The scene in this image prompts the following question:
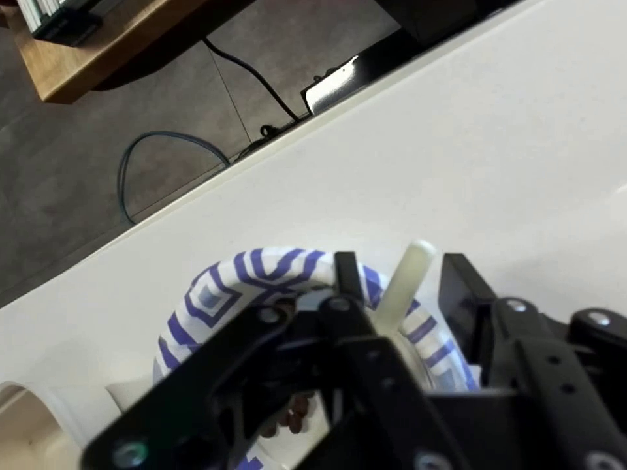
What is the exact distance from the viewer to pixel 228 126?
4.115ft

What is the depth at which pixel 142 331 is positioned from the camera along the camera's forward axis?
0.272m

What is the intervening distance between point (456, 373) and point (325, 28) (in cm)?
105.3

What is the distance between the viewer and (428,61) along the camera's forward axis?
190mm

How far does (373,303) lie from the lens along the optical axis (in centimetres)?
18.4

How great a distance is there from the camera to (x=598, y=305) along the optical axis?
0.178 meters

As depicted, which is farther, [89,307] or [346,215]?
[89,307]

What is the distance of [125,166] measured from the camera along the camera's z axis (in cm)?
142.2

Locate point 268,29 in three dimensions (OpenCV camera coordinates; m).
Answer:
(-0.110, -0.496, 1.157)

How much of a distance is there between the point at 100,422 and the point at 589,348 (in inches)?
9.86

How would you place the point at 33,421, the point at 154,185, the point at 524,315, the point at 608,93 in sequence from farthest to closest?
the point at 154,185 > the point at 33,421 > the point at 608,93 > the point at 524,315

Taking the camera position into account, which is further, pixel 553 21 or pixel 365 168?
pixel 365 168

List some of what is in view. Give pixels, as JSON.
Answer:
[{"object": "white knife", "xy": [407, 284]}]

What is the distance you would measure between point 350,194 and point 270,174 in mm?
40

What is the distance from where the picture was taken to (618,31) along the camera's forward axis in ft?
0.534

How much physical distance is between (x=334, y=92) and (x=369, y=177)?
0.863 meters

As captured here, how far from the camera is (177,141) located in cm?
133.2

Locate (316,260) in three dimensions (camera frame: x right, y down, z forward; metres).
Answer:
(0.001, 0.010, 0.189)
